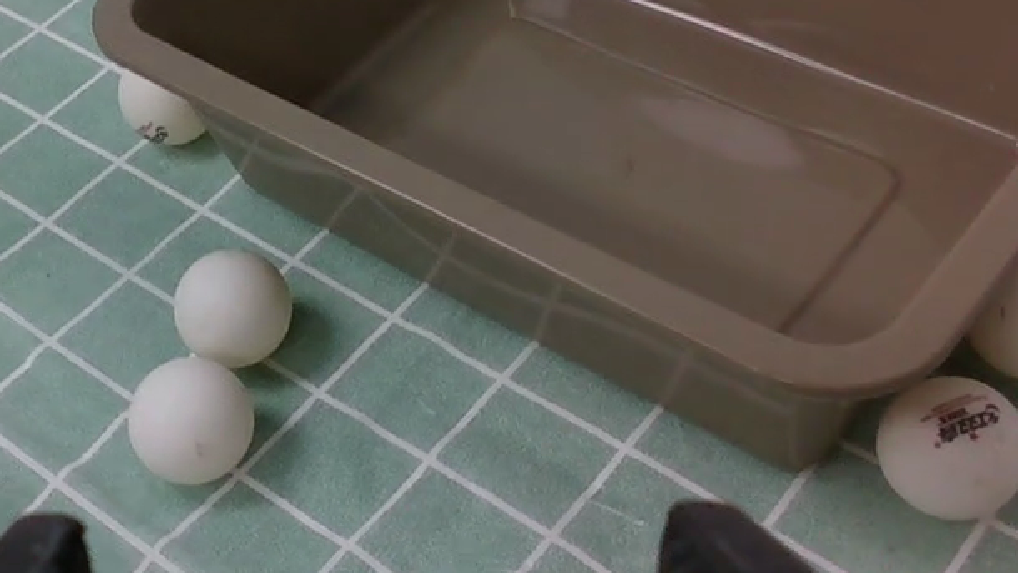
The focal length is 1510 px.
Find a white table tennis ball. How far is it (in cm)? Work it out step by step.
Location: (950, 441)
Opposite edges: (952, 378), (952, 518)
Span in pixels = 518 − 378 = 140 px
Actual span ≈ 3.9 cm
Depth = focal length × actual span ÷ span in pixels = 1510 × 3.9 ÷ 140 = 42.1 cm
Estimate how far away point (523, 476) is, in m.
0.47
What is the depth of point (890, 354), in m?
0.38
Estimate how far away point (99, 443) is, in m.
0.51
